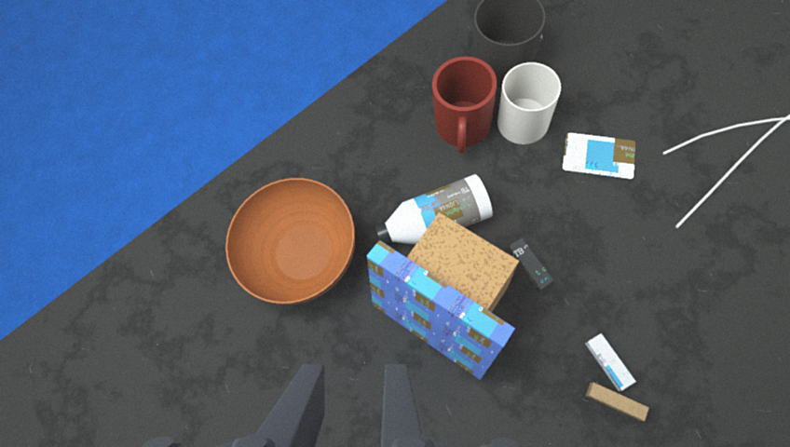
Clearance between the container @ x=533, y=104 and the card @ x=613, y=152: 2.5 cm
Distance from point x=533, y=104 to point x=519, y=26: 11.1 cm
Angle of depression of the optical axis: 69 degrees
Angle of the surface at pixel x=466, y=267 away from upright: 90 degrees
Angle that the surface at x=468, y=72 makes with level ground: 90 degrees
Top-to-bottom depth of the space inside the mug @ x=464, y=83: 8.9 cm
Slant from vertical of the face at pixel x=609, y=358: 90 degrees
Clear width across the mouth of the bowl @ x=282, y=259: 15.1 cm
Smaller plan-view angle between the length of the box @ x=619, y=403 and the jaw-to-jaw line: 26 degrees
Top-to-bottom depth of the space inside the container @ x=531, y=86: 7.5 cm
